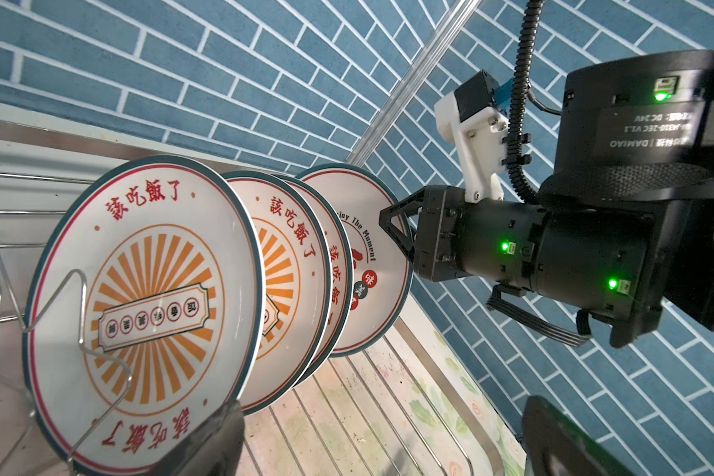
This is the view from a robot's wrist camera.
**In this picture, the orange sunburst is left of the gripper or right?**
Left.

**In a straight line, how far is the red-character plate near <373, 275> from the fingertips? No need to be exact. Spell it out.**
Two hundred twenty-one millimetres.

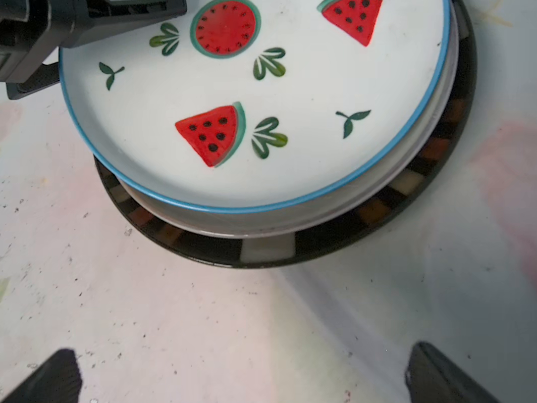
**In this picture, the dark-rimmed plate near <269, 253> is left of the gripper or right?**
Right.

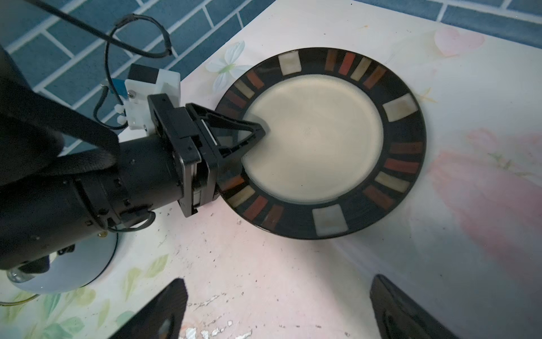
**In this picture, the round grey clock near <73, 273> is left of the gripper or right?**
Left.

